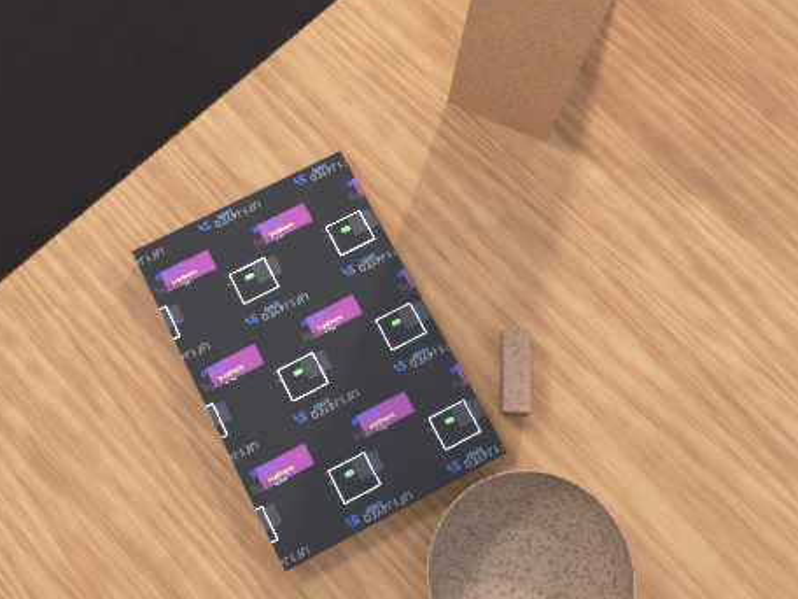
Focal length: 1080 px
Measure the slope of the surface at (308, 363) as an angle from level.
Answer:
0 degrees
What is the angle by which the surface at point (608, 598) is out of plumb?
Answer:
42 degrees
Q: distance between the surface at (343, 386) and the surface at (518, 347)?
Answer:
12.0 centimetres
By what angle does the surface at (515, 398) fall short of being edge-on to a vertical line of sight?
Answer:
90 degrees
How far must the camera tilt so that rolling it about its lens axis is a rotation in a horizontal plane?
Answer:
14 degrees
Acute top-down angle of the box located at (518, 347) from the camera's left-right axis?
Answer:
88 degrees
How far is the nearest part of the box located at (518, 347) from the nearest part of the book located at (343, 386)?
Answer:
0.9 centimetres
